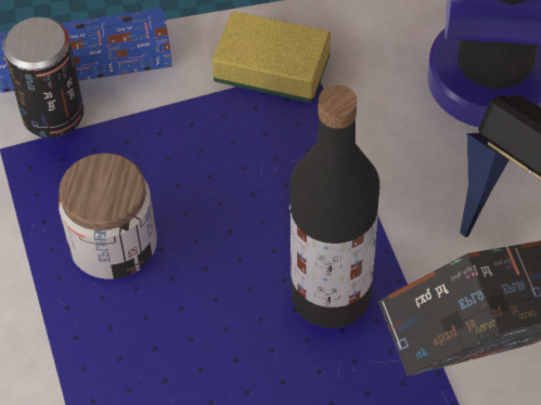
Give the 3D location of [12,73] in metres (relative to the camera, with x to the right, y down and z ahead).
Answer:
(-0.254, -0.128, 1.409)

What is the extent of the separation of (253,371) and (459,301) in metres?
0.319

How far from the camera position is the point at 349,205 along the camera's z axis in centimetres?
119.5

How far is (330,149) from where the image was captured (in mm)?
1158

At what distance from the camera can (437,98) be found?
1.493m

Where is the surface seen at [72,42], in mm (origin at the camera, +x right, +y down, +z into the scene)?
(-209, -168, 1505)

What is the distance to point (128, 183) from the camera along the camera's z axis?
133.1 cm

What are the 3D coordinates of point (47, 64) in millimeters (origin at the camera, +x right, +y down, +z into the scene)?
(-217, -134, 1388)

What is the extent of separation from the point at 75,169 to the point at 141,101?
0.194m

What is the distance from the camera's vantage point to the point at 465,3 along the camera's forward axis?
136.1cm

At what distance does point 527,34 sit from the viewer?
137.8 cm

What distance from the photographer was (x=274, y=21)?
152.0 centimetres

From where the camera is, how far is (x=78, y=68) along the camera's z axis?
59.54 inches

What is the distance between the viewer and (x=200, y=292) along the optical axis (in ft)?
4.528
